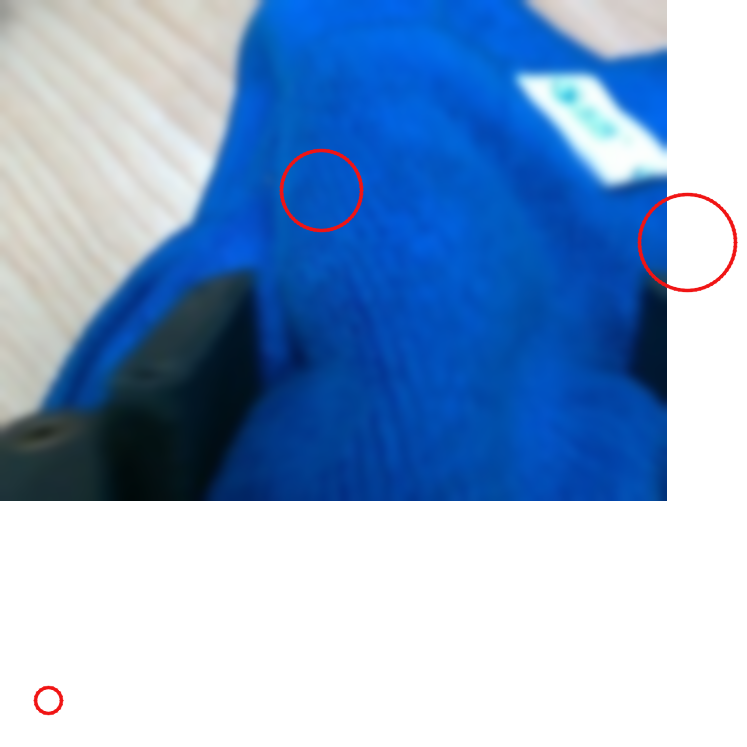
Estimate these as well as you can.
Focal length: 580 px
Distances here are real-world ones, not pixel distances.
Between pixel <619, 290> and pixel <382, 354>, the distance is 0.05 meters.
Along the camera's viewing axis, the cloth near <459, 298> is 0.07 meters out.
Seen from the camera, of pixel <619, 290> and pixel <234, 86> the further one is pixel <234, 86>.
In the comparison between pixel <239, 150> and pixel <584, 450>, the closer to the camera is pixel <584, 450>.
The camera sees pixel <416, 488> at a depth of 0.06 meters.
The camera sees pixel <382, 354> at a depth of 0.07 meters.
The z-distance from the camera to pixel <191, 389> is 0.07 meters.
